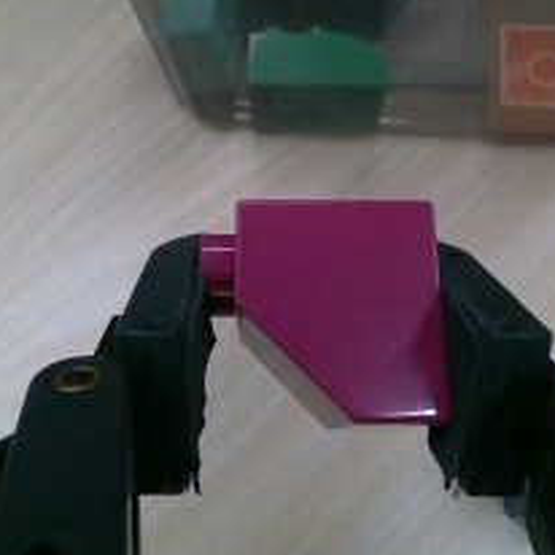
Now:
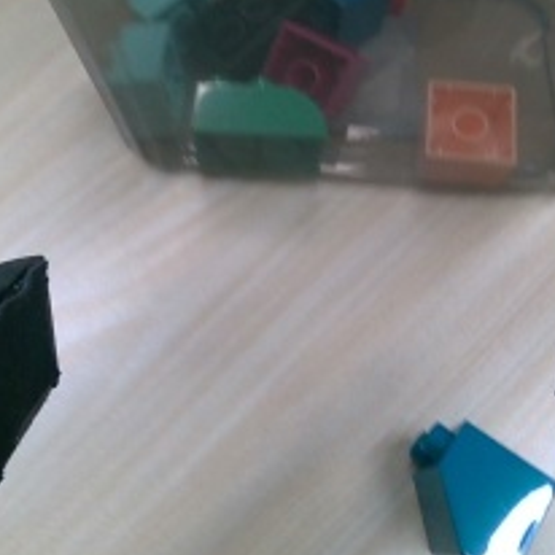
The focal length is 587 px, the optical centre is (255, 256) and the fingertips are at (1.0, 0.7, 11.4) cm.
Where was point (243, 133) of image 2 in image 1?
[300, 85]
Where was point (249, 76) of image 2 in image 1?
[304, 25]
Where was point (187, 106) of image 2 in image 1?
[241, 59]
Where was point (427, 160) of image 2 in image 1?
[501, 108]
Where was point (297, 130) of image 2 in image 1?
[356, 80]
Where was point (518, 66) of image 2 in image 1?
out of view
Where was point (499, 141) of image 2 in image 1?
out of view
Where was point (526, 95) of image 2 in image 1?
out of view
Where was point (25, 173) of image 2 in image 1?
[77, 135]
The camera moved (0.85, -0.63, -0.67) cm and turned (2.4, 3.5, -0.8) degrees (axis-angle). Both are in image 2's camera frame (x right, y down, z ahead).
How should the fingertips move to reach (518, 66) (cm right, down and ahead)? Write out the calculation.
In image 1: out of view, so can't triangulate
Depth ≈ 16.2 cm
Right of the camera = (x - centre x) × depth / focal length = (518 - 255) × 16.2 / 587 = 7.3 cm
Down from the camera = (y - centre y) × depth / focal length = (66 - 256) × 16.2 / 587 = -5.2 cm
Offset = (right, down, depth) - fingertips = (7.3, -5.2, 16.2) - (1.0, 0.7, 11.4) = (6.3, -5.9, 4.8) cm
Would closing now pinch that exact spot? no
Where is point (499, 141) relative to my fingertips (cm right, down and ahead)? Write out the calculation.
In image 1: out of view, so can't triangulate
Depth ≈ 19.8 cm
Right of the camera = (x - centre x) × depth / focal length = (499 - 255) × 19.8 / 587 = 8.2 cm
Down from the camera = (y - centre y) × depth / focal length = (141 - 256) × 19.8 / 587 = -3.9 cm
Offset = (right, down, depth) - fingertips = (8.2, -3.9, 19.8) - (1.0, 0.7, 11.4) = (7.2, -4.6, 8.4) cm
Would closing now pinch that exact spot? no
